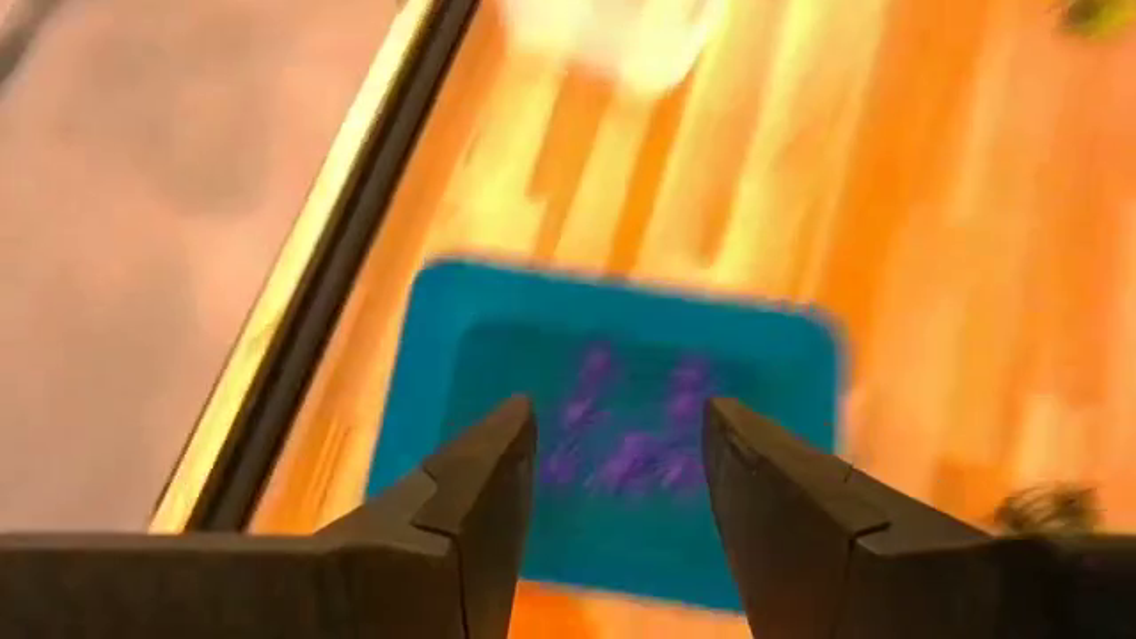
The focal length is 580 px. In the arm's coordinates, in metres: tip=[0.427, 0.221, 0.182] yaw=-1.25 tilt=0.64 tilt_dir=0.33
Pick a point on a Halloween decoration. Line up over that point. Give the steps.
Halloween decoration: pixel (629, 458)
Spot straight below the gripper: (597, 470)
Offset right in the picture ≈ 0.016 m
Offset up in the picture ≈ 0.005 m
Picture right, in the arm's axes = (cos(yaw), sin(yaw)) = (cos(-1.25), sin(-1.25)) = (0.315, -0.949)
Picture up, in the arm's axes = (-sin(yaw), cos(yaw)) = (0.949, 0.315)
Move = offset right × picture right + offset up × picture up = 0.016 × (0.315, -0.949) + 0.005 × (0.949, 0.315) = (0.010, -0.014) m
Target = tip + move = (0.427, 0.221) + (0.010, -0.014) = (0.437, 0.207) m
Length of the move = √(0.010² + (-0.014)²) = 0.017 m
Lined up before moving (within 0.02 m)? 0.017 < 0.02, so yes
